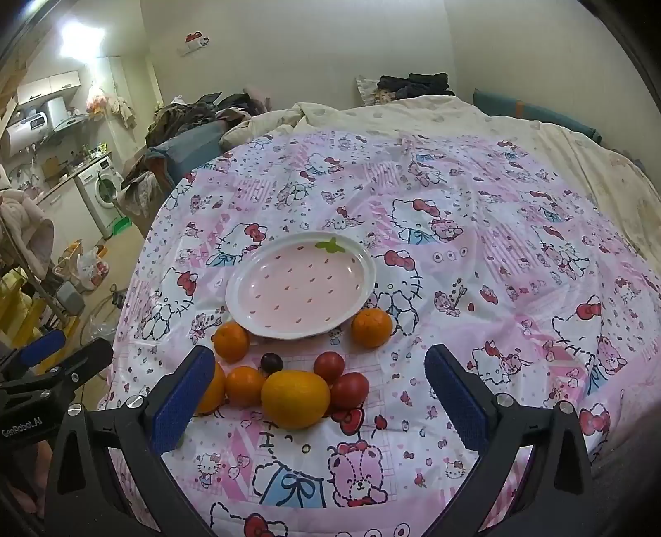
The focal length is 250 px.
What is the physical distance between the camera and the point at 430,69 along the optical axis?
1.17m

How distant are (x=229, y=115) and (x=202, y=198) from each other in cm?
56.0

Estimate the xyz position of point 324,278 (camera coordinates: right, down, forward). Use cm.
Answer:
(0.5, 0.5, 35.6)

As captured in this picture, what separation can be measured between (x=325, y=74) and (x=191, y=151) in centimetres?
120.2

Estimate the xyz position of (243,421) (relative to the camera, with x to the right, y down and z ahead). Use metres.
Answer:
(-0.075, 0.142, 0.211)

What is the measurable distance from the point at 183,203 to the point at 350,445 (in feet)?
1.90

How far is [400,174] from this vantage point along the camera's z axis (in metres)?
0.53

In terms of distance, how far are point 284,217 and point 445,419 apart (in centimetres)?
41.5

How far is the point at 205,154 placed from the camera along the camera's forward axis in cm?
66.9

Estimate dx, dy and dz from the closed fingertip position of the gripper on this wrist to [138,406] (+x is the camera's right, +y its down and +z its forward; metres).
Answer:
(-0.060, 0.006, -0.071)

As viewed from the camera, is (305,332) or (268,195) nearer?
(305,332)

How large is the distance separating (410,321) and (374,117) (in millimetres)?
1175

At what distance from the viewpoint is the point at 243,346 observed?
266mm

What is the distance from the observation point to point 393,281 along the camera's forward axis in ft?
1.03

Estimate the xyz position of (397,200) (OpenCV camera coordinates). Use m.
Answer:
(0.146, -0.142, 0.456)

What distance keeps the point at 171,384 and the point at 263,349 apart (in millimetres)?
212

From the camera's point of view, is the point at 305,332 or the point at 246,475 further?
the point at 305,332

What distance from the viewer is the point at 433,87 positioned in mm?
1113

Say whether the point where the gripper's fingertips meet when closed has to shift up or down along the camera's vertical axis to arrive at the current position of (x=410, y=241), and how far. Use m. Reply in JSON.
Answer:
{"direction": "up", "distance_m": 0.087}

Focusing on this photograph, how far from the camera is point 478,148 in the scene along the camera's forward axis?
0.61 metres

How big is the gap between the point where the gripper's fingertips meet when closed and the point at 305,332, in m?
0.15

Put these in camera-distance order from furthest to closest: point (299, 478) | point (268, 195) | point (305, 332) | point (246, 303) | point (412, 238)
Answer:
point (268, 195) > point (412, 238) > point (246, 303) > point (305, 332) > point (299, 478)

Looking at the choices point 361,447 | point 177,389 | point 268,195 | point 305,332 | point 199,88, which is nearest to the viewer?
point 177,389

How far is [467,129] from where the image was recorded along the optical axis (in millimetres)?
792

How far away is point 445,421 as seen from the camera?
0.598 feet

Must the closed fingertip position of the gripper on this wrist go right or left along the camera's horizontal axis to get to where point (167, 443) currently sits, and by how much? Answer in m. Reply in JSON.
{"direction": "left", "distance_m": 0.052}

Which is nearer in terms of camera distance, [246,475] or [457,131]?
[246,475]
